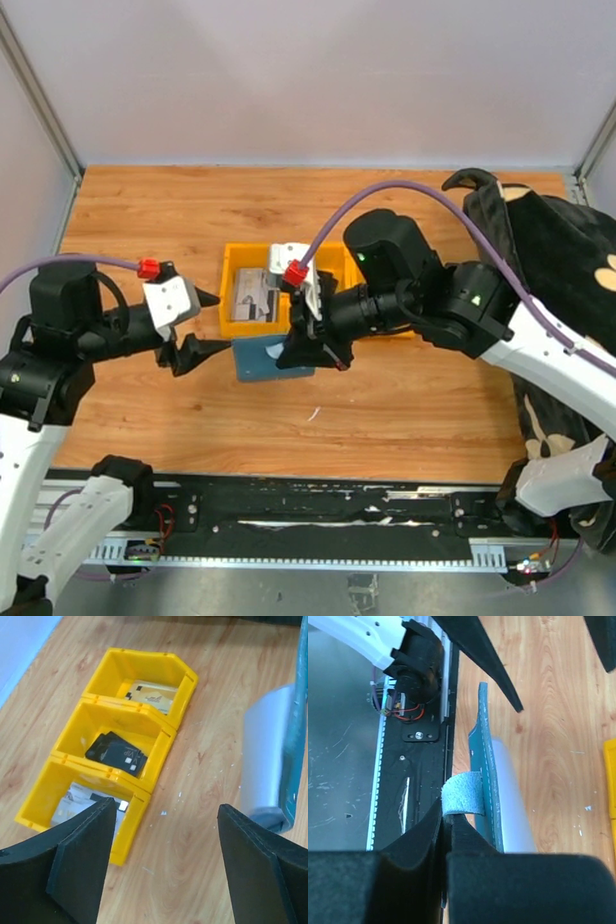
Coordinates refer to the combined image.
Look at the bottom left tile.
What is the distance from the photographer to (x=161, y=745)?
18.40 inches

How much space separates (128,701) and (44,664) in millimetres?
351

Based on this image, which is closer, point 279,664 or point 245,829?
point 245,829

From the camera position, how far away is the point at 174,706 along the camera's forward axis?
1.587 feet

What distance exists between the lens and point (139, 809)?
437 mm

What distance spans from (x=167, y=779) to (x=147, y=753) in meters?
0.06

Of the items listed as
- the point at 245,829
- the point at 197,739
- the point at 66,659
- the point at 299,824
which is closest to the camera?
the point at 245,829

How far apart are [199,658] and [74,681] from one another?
0.29m

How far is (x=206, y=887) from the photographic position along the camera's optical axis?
0.40 metres

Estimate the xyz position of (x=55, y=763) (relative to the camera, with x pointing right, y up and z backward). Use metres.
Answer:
(-0.161, 0.011, -0.462)

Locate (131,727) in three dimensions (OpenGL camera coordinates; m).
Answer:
(-0.042, 0.079, -0.516)

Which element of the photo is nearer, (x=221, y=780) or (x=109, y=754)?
(x=221, y=780)

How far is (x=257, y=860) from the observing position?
0.09m

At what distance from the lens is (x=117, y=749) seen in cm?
51.6

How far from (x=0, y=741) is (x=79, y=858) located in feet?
2.01

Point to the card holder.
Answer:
[291, 745]

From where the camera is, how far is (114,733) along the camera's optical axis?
0.54 metres

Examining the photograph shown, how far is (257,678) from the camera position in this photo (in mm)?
515
